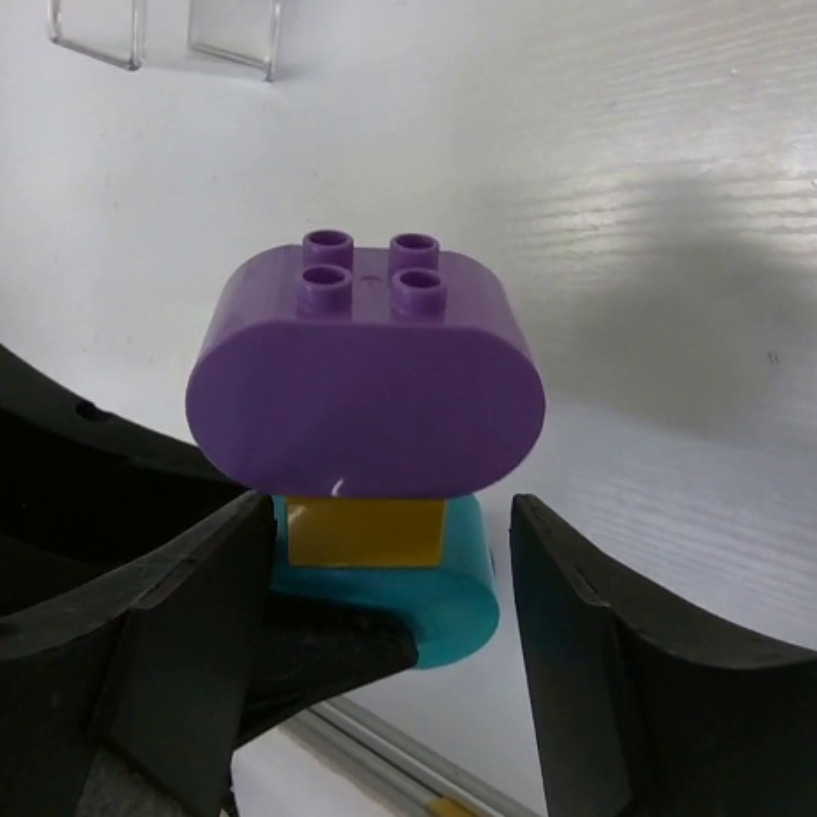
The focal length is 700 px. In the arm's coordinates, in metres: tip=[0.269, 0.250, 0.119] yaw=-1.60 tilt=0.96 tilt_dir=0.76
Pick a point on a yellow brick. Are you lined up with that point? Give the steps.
Yellow brick: pixel (333, 531)
Going straight down, the gripper lands at: (626, 425)
Gap right in the image ~ 0.001 m
Gap up in the image ~ 0.000 m
Image right, in the arm's axes = (cos(yaw), sin(yaw)) = (cos(-1.60), sin(-1.60)) = (-0.029, -1.000)
Image up, in the arm's axes = (-sin(yaw), cos(yaw)) = (1.000, -0.029)
Move = gap right * image right + gap up * image up = 0.001 * (-0.029, -1.000) + 0.000 * (1.000, -0.029) = (0.000, -0.001) m
New position = tip + move = (0.269, 0.250) + (0.000, -0.001) = (0.269, 0.249) m
Length of the move = sqrt(0.000**2 + (-0.001)**2) = 0.001 m
Lined up (within 0.02 m)? 0.001 < 0.02, so yes
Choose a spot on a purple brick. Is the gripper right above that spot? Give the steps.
Purple brick: pixel (363, 372)
Going straight down, the gripper lands at: (626, 425)
Gap right in the image ~ 0.018 m (measured parallel to the ground, though from here the point appears left of the landing spot)
Gap up in the image ~ 0.036 m
Image right, in the arm's axes = (cos(yaw), sin(yaw)) = (cos(-1.60), sin(-1.60)) = (-0.029, -1.000)
Image up, in the arm's axes = (-sin(yaw), cos(yaw)) = (1.000, -0.029)
Move = gap right * image right + gap up * image up = 0.018 * (-0.029, -1.000) + 0.036 * (1.000, -0.029) = (0.035, -0.019) m
New position = tip + move = (0.269, 0.250) + (0.035, -0.019) = (0.304, 0.231) m
Length of the move = sqrt(0.035**2 + (-0.019)**2) = 0.040 m
Lined up (within 0.02 m)? 0.040 >= 0.02, so no
